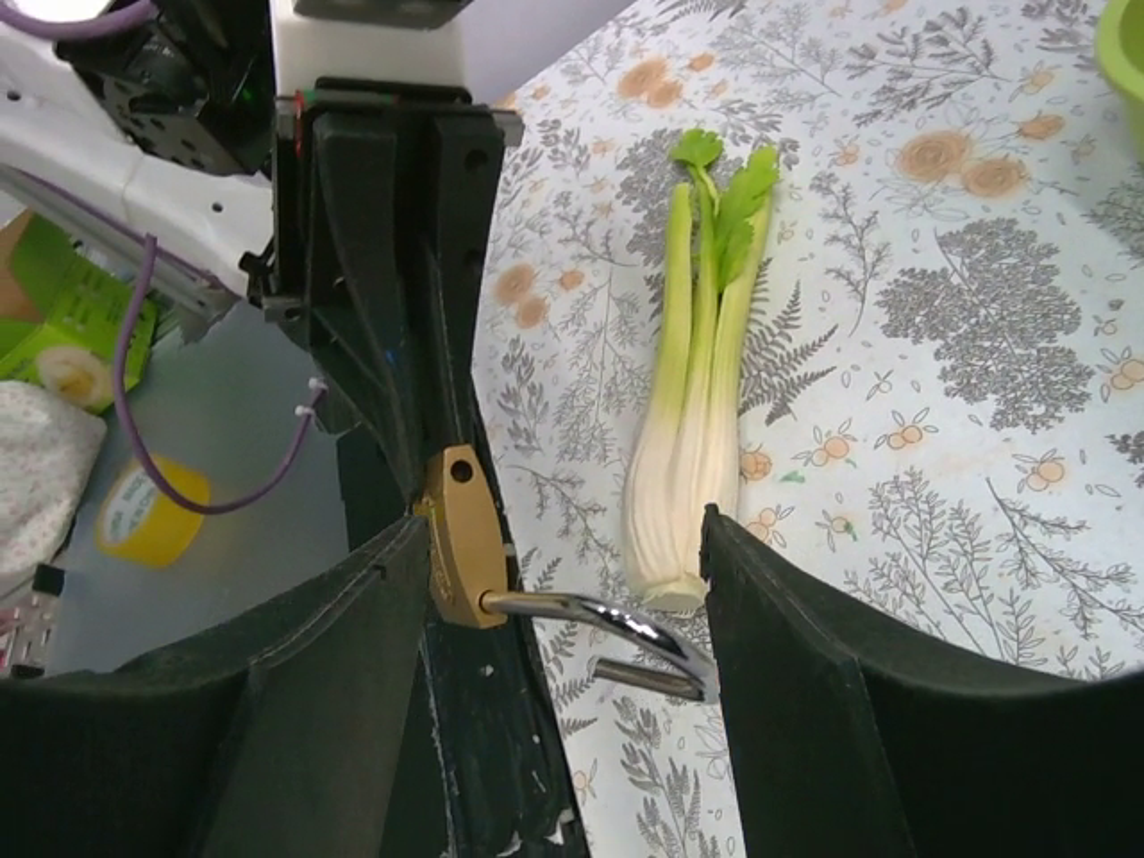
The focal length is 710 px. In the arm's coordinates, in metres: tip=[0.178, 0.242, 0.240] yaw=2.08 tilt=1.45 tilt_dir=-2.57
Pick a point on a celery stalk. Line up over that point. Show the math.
Celery stalk: at (706, 358)
Spot straight below the gripper: (810, 713)
Offset right in the image ≈ -0.017 m
Offset up in the image ≈ 0.186 m
Image right, in the arm's axes = (cos(yaw), sin(yaw)) = (cos(2.08), sin(2.08)) = (-0.487, 0.873)
Image up, in the arm's axes = (-sin(yaw), cos(yaw)) = (-0.873, -0.487)
Move = offset right * image right + offset up * image up = -0.017 * (-0.487, 0.873) + 0.186 * (-0.873, -0.487) = (-0.154, -0.105) m
New position = tip + move = (0.178, 0.242) + (-0.154, -0.105) = (0.024, 0.137) m
Length of the move = sqrt((-0.154)^2 + (-0.105)^2) = 0.186 m
Lined up already (within 0.02 m)? 0.186 >= 0.02, so no
